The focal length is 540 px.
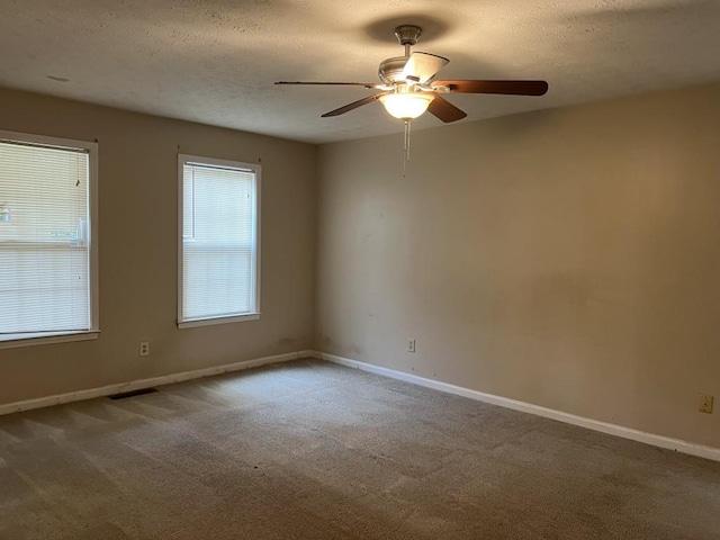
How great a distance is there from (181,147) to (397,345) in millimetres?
2643

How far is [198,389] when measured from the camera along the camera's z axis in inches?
179

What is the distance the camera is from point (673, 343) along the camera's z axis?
3.47 m

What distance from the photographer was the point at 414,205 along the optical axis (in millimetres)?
4879

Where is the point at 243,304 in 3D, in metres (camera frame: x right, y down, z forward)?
(-1.15, 0.34, 5.32)

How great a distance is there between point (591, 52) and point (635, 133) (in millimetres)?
1069

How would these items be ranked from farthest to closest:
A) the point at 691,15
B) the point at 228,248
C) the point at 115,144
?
1. the point at 228,248
2. the point at 115,144
3. the point at 691,15

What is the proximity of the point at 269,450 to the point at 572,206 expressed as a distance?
269cm

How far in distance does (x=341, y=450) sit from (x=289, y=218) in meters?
2.85

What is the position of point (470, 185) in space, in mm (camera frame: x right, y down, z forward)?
(920, -705, 4461)

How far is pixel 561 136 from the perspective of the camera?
393cm

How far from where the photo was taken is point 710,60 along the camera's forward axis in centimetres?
286

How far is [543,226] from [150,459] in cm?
311

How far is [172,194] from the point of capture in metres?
4.66

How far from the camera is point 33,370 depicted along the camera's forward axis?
3.97 metres

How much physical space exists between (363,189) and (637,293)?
2.67 metres

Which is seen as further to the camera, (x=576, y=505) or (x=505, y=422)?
(x=505, y=422)

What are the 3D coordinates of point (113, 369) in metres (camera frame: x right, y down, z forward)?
(-2.02, 0.81, 4.39)

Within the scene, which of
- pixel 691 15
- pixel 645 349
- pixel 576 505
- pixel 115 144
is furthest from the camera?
pixel 115 144

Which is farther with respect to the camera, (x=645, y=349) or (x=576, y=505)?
(x=645, y=349)

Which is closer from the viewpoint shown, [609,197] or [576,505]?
[576,505]

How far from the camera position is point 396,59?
2.45 m

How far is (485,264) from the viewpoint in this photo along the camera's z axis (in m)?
4.39
